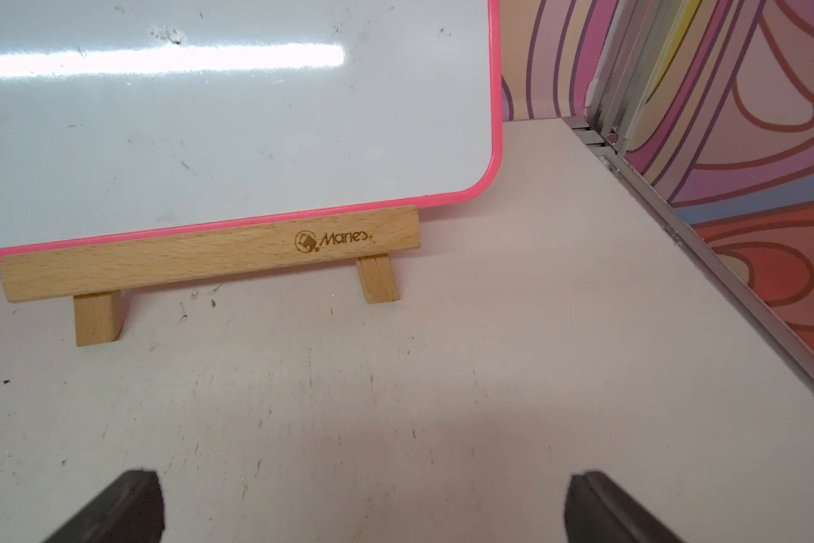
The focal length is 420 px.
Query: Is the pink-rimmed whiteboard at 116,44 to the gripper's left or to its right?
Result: Relative to my fingers, the pink-rimmed whiteboard at 116,44 is on my left.
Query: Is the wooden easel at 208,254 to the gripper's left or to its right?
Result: Relative to my fingers, the wooden easel at 208,254 is on my left.
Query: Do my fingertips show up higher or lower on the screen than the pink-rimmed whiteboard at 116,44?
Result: The fingertips are lower in the image.
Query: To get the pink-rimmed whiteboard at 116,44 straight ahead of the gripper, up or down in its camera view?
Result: In the gripper's camera frame, the direction toward the pink-rimmed whiteboard at 116,44 is up.
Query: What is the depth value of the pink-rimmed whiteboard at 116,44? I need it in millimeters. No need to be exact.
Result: Relative to the camera, the pink-rimmed whiteboard at 116,44 sits at a depth of 193 mm.
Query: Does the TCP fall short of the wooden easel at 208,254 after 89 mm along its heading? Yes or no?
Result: Yes.
